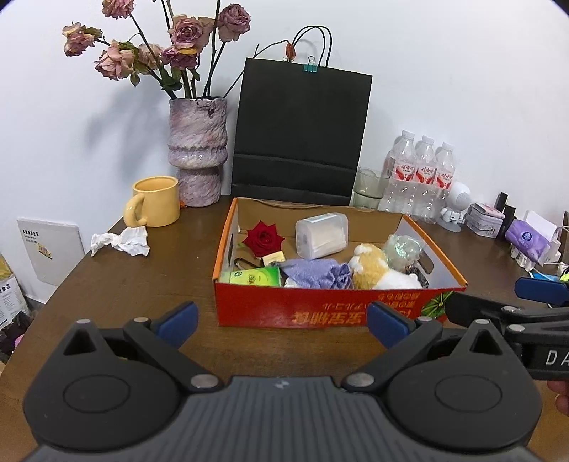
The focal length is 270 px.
What is the depth value of point (501, 151) (cm)? No need to be exact. Answer: 59
Camera-wise, point (298, 22) or point (348, 415), which is closer? Answer: point (348, 415)
How far does the camera sit from point (367, 236) (cm)? No need to be exact. Answer: 51
Not the pixel distance, the real one: how far is point (127, 79) from point (367, 236) (cm)? No need to be exact. Answer: 71
Which object lies further away from the lens, point (325, 222) or point (127, 79)? Answer: point (127, 79)
